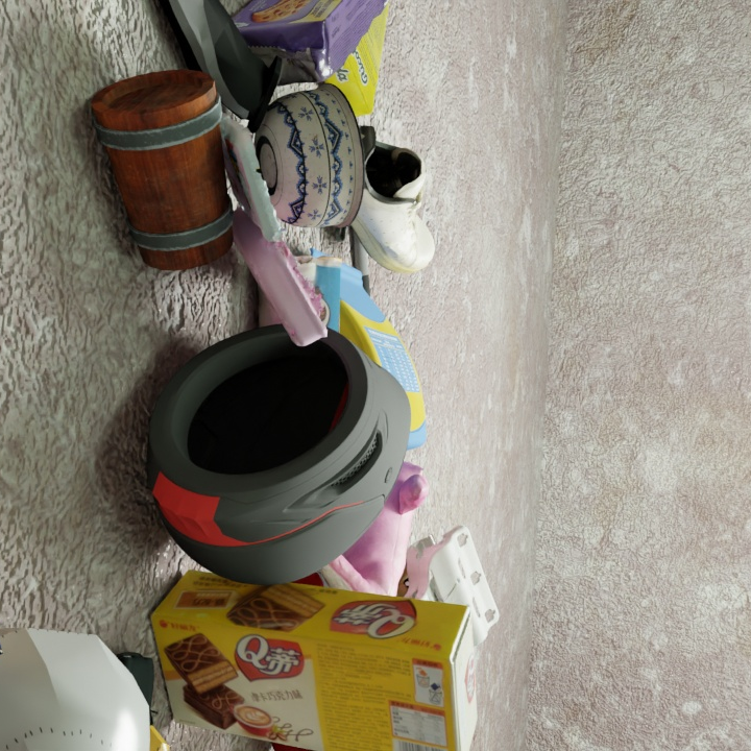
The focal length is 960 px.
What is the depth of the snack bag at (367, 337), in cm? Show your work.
Edge pixels: (311, 250), (425, 441)
Physical size ~ 22.9 cm
Apparent size = sqrt((425 - 311)**2 + (441 - 250)**2) = 222 px
Distance from the camera = focal length * physical size / apparent size = 960 * 22.9 / 222 = 99.0 cm
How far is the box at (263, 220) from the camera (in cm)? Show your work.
Edge pixels: (222, 117), (319, 340)
Physical size ~ 17.9 cm
Apparent size = sqrt((319 - 222)**2 + (340 - 117)**2) = 243 px
Distance from the camera = focal length * physical size / apparent size = 960 * 17.9 / 243 = 70.7 cm
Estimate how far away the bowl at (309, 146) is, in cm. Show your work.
Edge pixels: (320, 84), (320, 228)
Physical size ~ 11.5 cm
Apparent size = 228 - 84 = 144 px
Distance from the camera = focal length * physical size / apparent size = 960 * 11.5 / 144 = 76.7 cm
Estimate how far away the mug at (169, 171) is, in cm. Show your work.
Edge pixels: (149, 73), (188, 269)
Physical size ~ 13.6 cm
Apparent size = sqrt((188 - 149)**2 + (269 - 73)**2) = 200 px
Distance from the camera = focal length * physical size / apparent size = 960 * 13.6 / 200 = 65.3 cm
